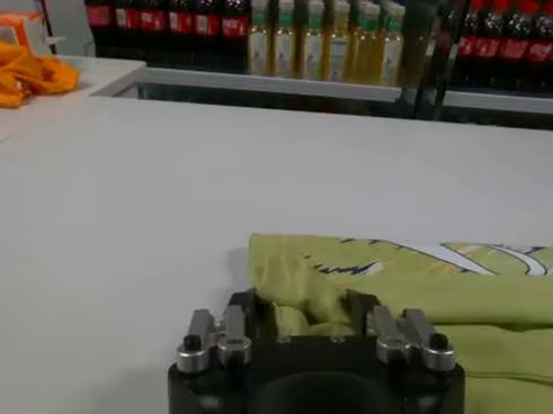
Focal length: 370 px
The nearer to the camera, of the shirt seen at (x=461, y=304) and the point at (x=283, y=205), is the shirt seen at (x=461, y=304).
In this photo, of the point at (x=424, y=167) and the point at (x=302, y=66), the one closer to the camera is the point at (x=424, y=167).
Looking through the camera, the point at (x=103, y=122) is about 47.8 cm away.
